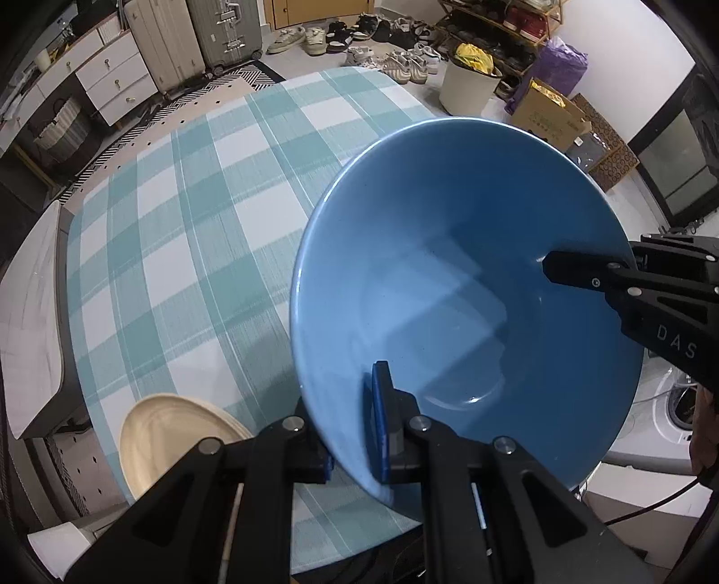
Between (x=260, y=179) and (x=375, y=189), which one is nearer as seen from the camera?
(x=375, y=189)

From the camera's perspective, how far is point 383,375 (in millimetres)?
106

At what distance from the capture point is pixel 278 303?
28.7cm

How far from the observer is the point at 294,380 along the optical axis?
26.7 cm

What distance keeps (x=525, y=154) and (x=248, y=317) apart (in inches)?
11.11

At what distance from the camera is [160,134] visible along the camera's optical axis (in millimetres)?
901

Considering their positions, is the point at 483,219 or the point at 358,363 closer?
the point at 358,363

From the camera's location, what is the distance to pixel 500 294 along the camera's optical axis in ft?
0.556

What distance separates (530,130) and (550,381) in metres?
1.372

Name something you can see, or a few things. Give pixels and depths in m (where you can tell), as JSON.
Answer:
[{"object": "checked tablecloth", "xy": [188, 251], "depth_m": 0.295}, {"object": "cream plate", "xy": [179, 440], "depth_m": 0.224}, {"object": "pale bin", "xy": [467, 85], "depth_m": 0.798}, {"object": "blue bowl", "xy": [449, 292], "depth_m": 0.169}, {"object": "shoe rack", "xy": [494, 40]}, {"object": "cardboard box", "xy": [548, 117], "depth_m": 0.814}]

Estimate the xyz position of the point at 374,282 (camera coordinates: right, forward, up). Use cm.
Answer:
(0.9, 14.2, 0.8)

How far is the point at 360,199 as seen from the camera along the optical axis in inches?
4.13

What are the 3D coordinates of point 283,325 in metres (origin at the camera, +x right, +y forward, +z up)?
(-0.077, 0.281, -0.028)

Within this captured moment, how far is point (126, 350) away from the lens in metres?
0.257

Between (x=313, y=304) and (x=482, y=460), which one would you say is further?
(x=313, y=304)

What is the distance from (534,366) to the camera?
0.498ft

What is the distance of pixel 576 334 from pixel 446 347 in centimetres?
8.8

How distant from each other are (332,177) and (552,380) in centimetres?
32.7
